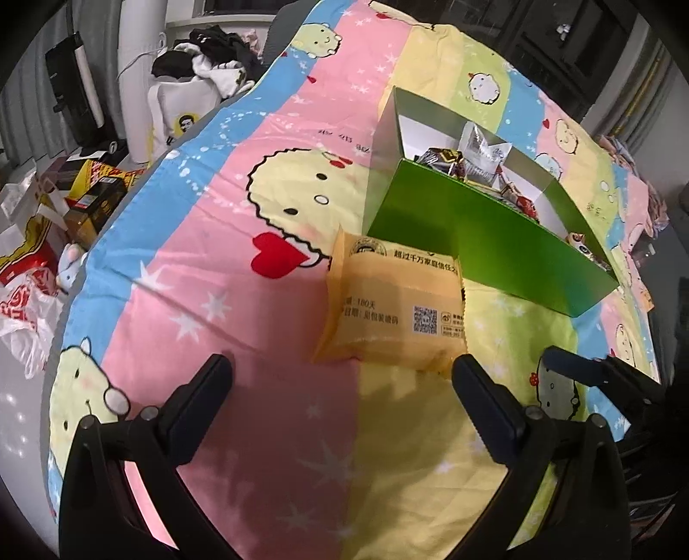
Find the depth of the point at 438,154. [cm] A rough figure will do.
20 centimeters

The point at 441,94 closer than 30 centimeters to the lens?
no

The point at 135,359 and the bedspread at 241,275: which is further from the camera?
the bedspread at 241,275

Give a pixel on a yellow snack packet, and its distance along the optical axis in cm.
394,310, 13 centimeters

